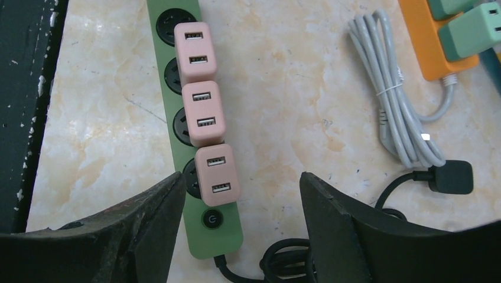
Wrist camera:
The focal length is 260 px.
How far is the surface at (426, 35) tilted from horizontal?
About 89°.
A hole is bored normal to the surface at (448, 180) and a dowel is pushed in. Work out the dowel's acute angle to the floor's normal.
About 19°.
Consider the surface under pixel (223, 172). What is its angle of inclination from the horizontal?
About 1°.
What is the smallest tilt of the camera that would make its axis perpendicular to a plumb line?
About 76°.
